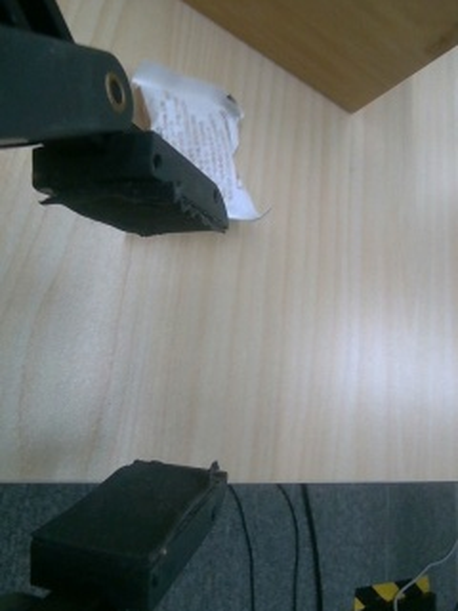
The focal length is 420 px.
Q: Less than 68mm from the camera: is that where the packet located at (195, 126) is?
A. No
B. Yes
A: A
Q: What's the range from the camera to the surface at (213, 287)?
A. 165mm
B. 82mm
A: A
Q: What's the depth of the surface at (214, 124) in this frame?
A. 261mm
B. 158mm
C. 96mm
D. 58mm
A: B
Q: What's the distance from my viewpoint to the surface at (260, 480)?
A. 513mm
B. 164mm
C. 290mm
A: B
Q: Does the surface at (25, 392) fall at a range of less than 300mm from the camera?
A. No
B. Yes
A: B
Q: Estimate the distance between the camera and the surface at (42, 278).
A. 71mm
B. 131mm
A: B
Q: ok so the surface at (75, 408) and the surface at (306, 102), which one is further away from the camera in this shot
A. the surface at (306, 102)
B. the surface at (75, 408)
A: A
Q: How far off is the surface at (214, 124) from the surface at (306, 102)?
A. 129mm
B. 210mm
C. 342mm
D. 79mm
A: D
